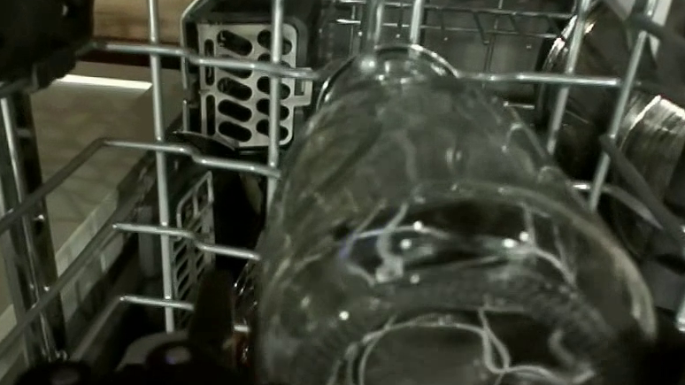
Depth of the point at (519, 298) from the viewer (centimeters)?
12 centimeters

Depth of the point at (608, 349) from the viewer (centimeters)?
12 centimeters

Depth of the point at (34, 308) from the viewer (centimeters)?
23 centimeters

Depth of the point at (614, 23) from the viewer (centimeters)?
26 centimeters

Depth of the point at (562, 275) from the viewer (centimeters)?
12 centimeters

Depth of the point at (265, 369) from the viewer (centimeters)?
13 centimeters

